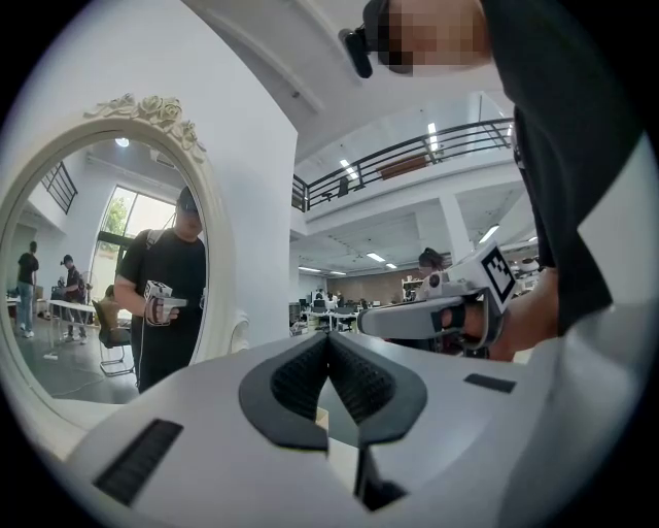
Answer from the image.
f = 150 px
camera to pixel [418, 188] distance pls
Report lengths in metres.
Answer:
1.981
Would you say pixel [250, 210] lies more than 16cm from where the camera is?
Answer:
yes
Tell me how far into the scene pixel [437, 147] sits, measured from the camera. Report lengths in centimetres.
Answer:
208.9
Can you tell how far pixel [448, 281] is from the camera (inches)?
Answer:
6.5
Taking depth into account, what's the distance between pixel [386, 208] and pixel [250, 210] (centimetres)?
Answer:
226.8
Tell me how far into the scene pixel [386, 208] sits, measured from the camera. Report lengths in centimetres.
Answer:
225.4
